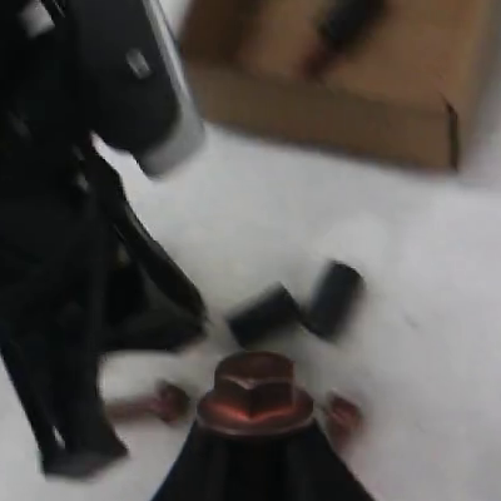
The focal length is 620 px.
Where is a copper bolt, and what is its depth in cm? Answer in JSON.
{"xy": [165, 403], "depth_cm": 23.8}
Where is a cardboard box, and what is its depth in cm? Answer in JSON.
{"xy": [229, 46], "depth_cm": 28.0}
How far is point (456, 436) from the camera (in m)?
0.229
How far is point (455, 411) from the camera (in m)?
0.231
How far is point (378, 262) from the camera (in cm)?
24.2
